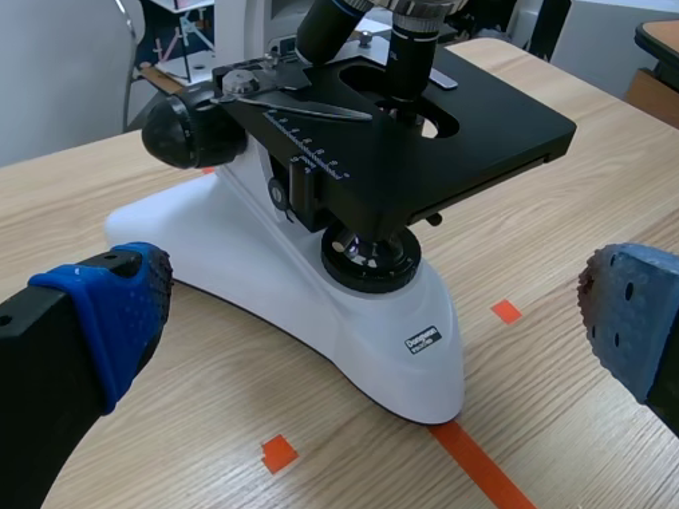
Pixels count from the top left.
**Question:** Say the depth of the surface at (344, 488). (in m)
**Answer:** Around 0.312 metres.

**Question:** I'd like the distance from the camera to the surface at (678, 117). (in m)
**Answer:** Approximately 0.885 metres.

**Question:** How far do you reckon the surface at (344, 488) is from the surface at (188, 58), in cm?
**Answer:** That's roughly 120.8 centimetres.

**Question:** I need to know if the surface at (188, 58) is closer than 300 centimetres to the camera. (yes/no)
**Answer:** Yes

